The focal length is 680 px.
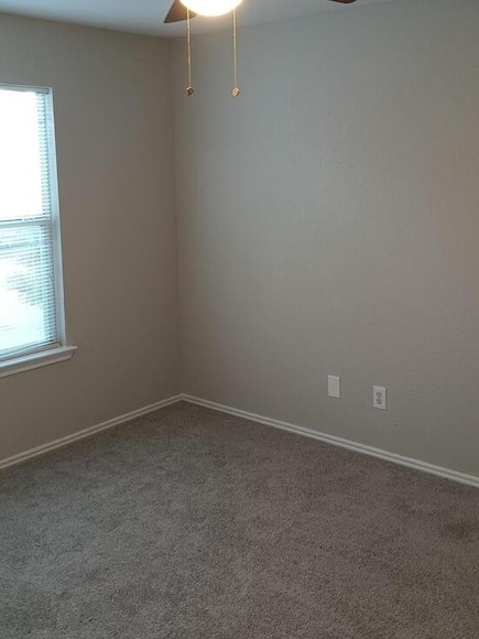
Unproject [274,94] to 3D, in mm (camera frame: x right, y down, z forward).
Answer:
(197, -1262, 3701)

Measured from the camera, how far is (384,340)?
3.55m

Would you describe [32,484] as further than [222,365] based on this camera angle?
No

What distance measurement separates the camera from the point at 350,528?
3002mm

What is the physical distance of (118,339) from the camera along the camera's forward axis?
164 inches

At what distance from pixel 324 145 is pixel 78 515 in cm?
220

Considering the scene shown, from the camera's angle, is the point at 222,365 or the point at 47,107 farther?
the point at 222,365

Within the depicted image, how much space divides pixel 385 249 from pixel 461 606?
167 centimetres

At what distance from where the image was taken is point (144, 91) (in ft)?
13.3

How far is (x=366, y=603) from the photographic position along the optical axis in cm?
252

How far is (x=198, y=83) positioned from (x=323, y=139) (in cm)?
99

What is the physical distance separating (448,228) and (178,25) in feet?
6.15

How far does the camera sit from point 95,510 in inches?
127

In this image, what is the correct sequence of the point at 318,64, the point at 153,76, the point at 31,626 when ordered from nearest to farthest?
1. the point at 31,626
2. the point at 318,64
3. the point at 153,76

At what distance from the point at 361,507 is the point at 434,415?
62cm

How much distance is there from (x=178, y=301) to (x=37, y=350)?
1045 millimetres

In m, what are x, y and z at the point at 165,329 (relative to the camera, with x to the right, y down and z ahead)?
(-0.48, 0.06, 4.46)

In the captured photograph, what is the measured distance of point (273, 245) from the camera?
3.90 meters

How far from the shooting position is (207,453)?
12.4 ft

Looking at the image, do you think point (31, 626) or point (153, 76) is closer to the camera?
point (31, 626)

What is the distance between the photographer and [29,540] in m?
3.01

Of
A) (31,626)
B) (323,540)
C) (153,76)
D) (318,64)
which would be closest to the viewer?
(31,626)

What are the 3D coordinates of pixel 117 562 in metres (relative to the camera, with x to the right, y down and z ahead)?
(-0.49, 0.97, 2.83)
